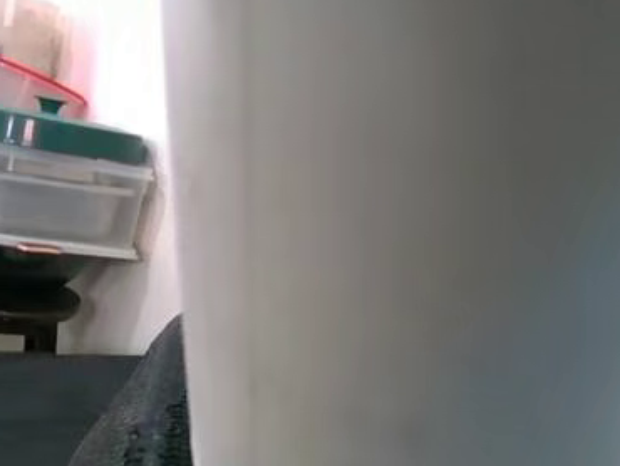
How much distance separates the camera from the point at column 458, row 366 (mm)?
Approx. 56 mm.
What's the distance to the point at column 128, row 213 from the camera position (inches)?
Approx. 41.5 in.
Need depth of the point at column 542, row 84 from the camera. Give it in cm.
Approx. 5.0 cm.
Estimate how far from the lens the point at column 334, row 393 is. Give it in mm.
Approx. 58 mm.
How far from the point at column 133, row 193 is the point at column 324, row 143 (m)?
Approx. 1.035 m.
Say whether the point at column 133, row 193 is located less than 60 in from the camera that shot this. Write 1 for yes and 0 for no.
1
